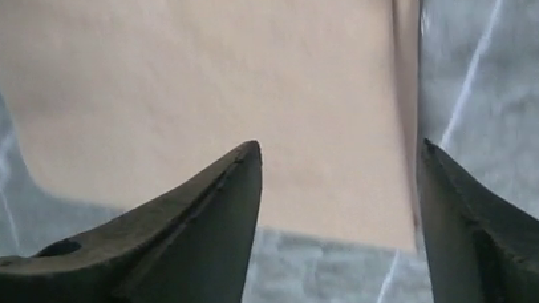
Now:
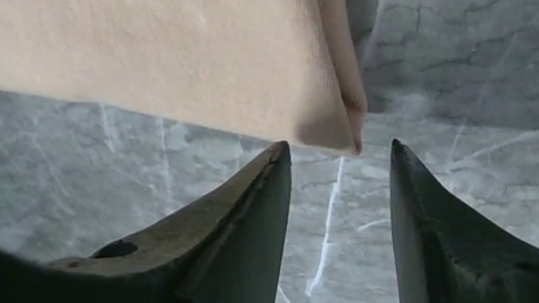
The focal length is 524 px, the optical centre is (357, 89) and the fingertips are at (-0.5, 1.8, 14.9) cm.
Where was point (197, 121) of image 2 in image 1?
[288, 228]
